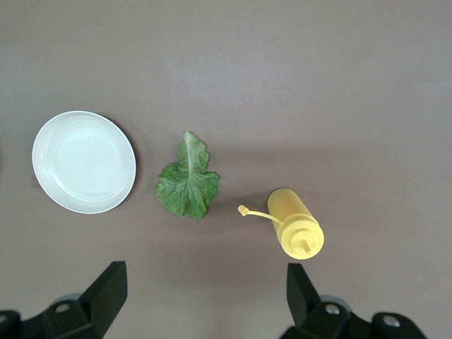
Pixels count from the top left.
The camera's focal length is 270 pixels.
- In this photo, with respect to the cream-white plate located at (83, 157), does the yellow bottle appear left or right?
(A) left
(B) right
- B
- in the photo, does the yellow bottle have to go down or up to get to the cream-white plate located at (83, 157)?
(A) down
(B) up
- B
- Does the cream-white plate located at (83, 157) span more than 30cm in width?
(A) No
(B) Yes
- A
